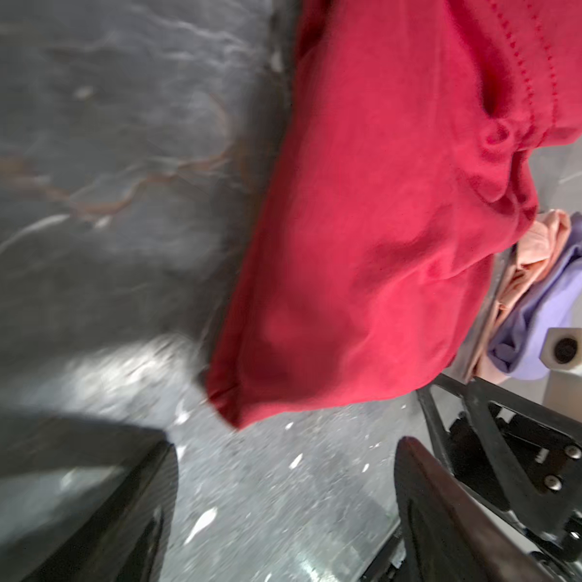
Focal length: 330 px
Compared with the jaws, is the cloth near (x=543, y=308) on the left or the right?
Right.
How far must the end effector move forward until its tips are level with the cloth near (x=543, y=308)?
27.6 centimetres.
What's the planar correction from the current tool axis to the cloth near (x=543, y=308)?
Right: 32.0 centimetres and down: 12.3 centimetres.
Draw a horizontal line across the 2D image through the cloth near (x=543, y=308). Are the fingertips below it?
Yes.
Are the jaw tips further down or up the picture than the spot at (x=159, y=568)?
Up.
